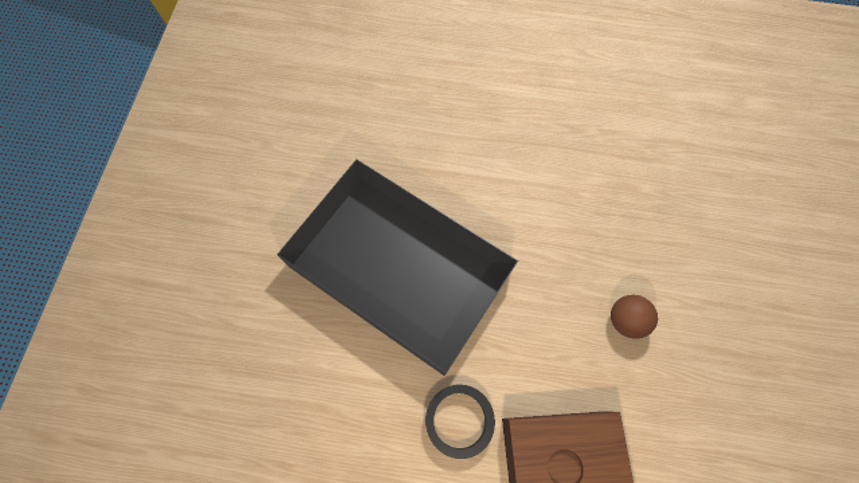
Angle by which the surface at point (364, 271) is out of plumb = 90 degrees
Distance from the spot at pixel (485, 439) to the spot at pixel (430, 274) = 0.261 m
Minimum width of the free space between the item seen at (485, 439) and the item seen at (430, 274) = 0.016 m
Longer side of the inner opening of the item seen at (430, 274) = 0.302 m
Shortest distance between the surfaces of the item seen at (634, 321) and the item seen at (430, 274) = 0.162 m
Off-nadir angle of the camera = 19 degrees
